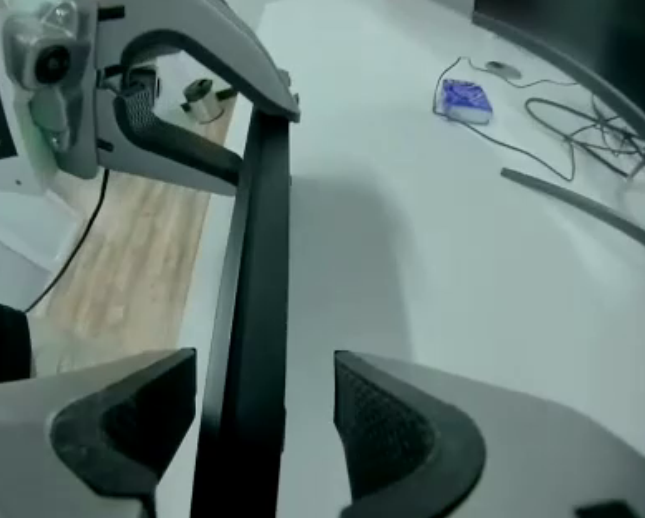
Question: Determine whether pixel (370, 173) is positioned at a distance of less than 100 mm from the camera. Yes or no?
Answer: no

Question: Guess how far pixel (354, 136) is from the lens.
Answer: 287 mm

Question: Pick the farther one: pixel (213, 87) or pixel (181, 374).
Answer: pixel (213, 87)

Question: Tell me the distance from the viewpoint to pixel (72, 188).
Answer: 1657 mm

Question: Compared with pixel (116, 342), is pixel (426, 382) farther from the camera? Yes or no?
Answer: no

